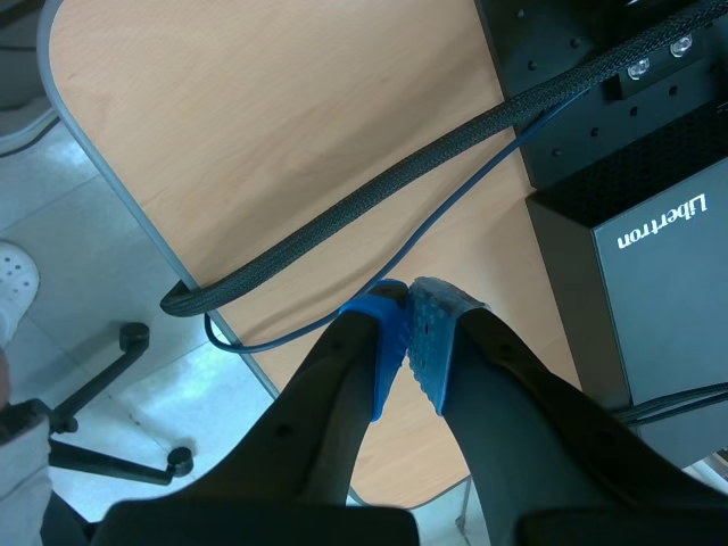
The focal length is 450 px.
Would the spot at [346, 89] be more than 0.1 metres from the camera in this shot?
yes

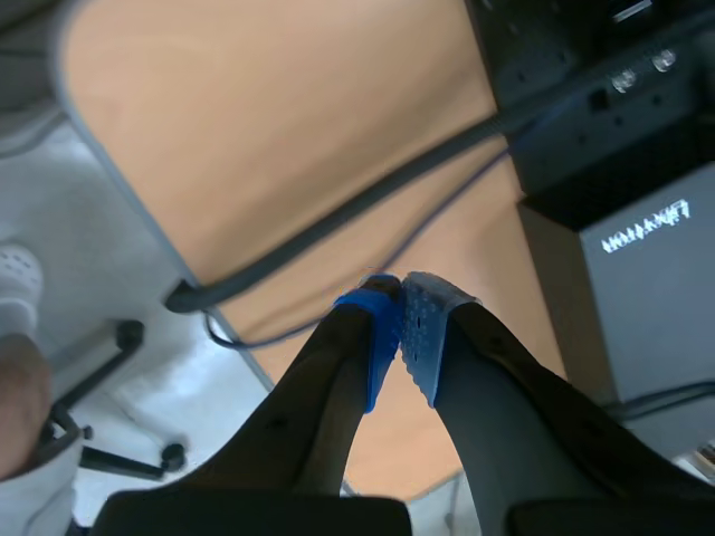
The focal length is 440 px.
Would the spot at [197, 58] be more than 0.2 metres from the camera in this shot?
yes

